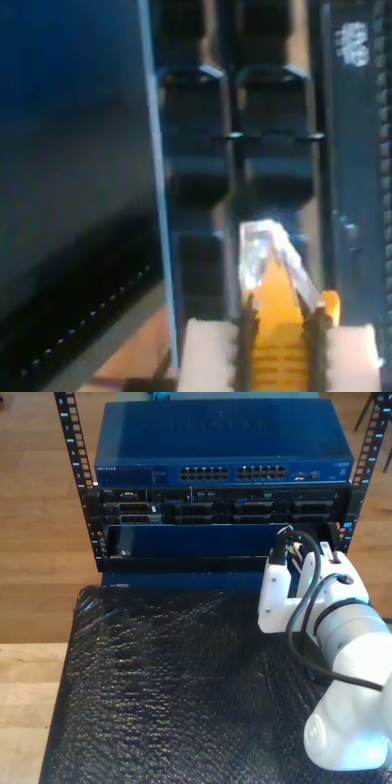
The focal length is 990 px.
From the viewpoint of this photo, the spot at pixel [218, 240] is 13.0 in away.
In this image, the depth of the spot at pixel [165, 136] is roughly 13.0 in.
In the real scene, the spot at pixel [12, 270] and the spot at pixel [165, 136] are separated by 8.4 in, point to point.
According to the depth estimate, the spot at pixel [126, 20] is 25.1 in from the camera.
